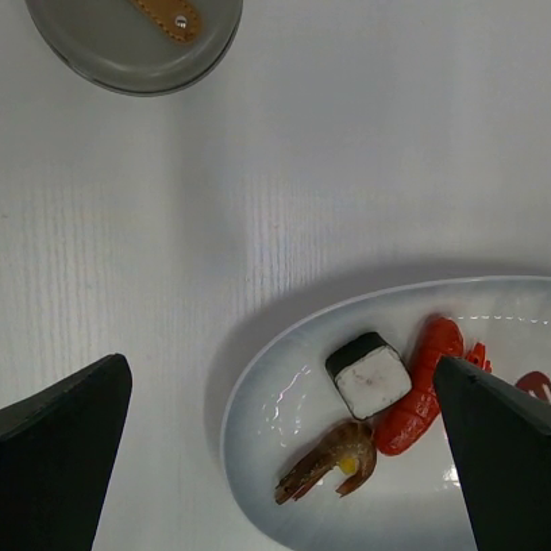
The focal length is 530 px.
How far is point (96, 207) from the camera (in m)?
0.288
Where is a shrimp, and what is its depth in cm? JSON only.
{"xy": [346, 446], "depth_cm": 33.7}
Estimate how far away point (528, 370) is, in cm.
36.5
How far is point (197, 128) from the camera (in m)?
0.290
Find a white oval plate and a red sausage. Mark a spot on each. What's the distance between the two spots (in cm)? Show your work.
White oval plate: pixel (405, 519), depth ≈ 36.0 cm
Red sausage: pixel (405, 422), depth ≈ 32.7 cm
Difference across the image ≈ 7.5 cm
Depth difference = 36.0 − 32.7 = 3.3 cm
Total distance = √(difference across the image² + depth difference²) = √(7.5² + 3.3²) = 8.2 cm
